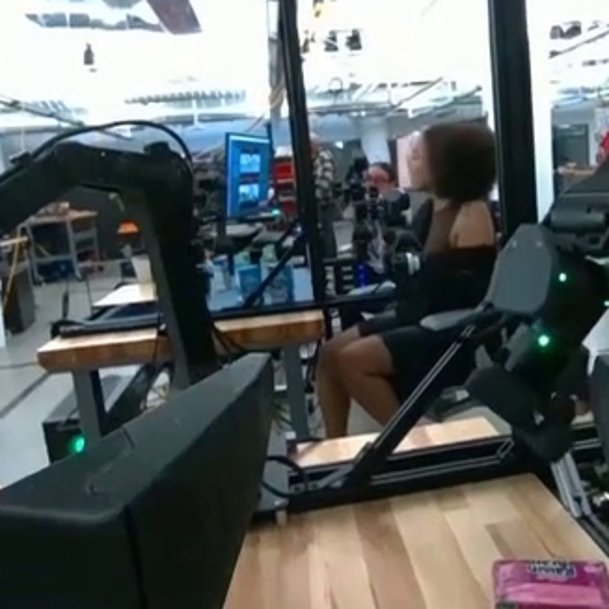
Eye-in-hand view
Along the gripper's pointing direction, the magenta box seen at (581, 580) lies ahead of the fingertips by 7.4 in.
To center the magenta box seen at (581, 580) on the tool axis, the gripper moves 4.3 in to the right and 9.6 in down.
